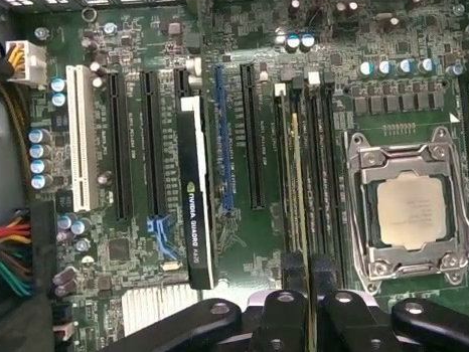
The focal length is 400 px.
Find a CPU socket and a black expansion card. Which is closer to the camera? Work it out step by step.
CPU socket: pixel (411, 214), depth ≈ 25.0 cm
Black expansion card: pixel (194, 193), depth ≈ 18.0 cm
Comparison: 18.0 < 25.0
Answer: black expansion card
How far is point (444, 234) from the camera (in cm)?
25.1
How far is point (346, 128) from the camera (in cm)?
25.7
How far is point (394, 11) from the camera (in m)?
0.264
